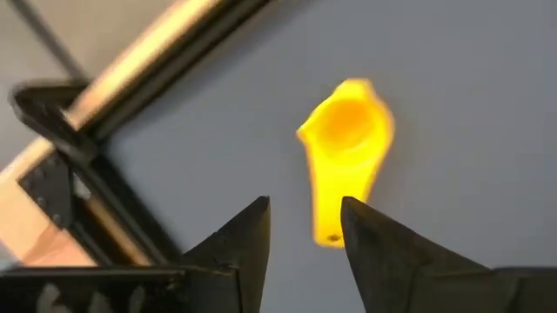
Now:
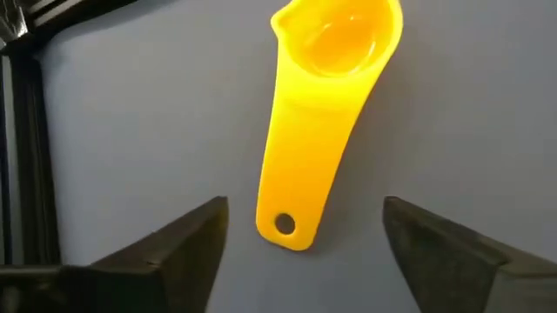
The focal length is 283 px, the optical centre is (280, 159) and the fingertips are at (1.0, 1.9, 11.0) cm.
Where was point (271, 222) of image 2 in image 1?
[326, 237]
